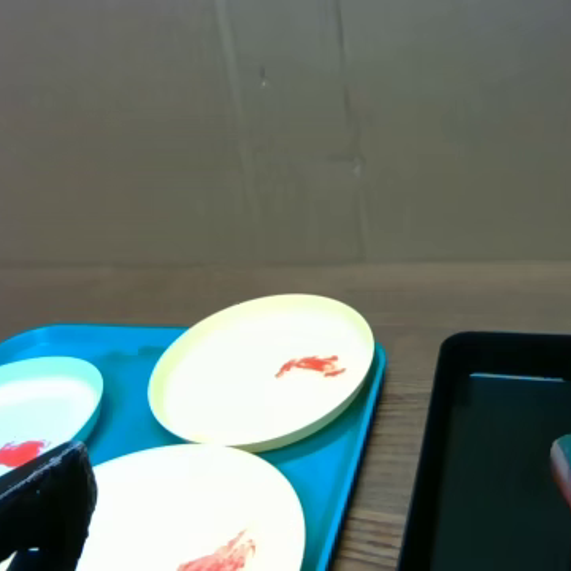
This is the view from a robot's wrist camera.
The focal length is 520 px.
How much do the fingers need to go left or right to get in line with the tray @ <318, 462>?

0.5 inches left

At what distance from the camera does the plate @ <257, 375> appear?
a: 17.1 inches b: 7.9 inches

a

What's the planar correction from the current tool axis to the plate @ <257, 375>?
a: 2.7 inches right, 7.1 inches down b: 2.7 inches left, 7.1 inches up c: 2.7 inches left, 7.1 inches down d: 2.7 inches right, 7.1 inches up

c

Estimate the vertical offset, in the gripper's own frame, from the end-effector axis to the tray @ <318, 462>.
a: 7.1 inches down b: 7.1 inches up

a

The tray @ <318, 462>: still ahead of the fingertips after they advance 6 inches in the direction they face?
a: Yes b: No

a

